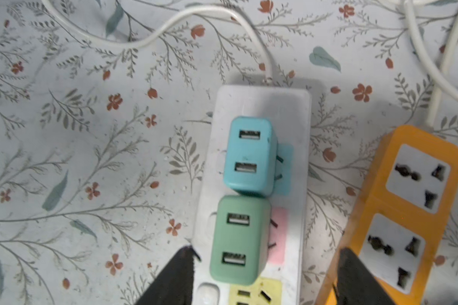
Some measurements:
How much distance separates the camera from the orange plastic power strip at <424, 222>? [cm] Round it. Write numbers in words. Seventeen centimetres
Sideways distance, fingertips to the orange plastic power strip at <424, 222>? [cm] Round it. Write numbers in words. Right by ten centimetres
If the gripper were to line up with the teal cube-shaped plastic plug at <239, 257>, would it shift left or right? Left
